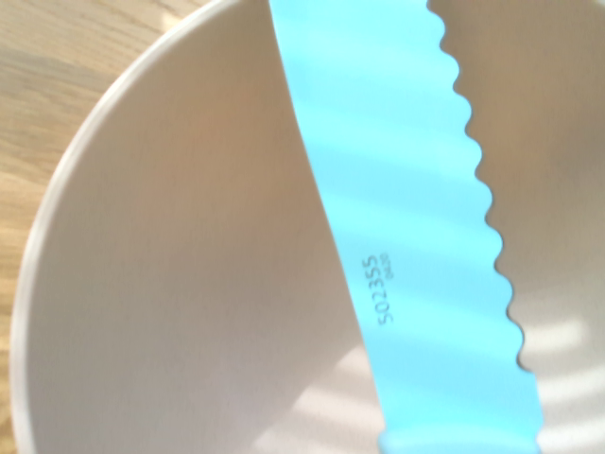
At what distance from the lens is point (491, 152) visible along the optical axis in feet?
0.65

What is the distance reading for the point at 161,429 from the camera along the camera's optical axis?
17.7 cm

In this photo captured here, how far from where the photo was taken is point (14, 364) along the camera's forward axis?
130 mm

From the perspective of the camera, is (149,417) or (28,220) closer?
(149,417)

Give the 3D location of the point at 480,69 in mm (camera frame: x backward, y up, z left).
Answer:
(-174, 46, -53)

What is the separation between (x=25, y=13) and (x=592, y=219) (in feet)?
0.74

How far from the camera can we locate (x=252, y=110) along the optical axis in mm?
172

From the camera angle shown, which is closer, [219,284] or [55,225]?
[55,225]

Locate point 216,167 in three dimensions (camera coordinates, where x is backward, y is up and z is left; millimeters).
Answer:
(-180, 17, 27)

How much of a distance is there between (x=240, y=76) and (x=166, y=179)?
36mm

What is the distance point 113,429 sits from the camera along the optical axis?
160 mm

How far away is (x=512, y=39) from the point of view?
0.16 meters

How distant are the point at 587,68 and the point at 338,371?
130 millimetres

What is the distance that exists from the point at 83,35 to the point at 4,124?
47 millimetres

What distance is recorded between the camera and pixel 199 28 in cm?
13.7

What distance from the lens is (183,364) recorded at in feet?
0.61

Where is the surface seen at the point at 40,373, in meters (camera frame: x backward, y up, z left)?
(-0.135, -0.035, 0.061)

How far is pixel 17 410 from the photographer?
13.0 centimetres

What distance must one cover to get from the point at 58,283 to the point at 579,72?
15.1 centimetres

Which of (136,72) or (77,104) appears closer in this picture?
(136,72)

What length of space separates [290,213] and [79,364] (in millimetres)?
87
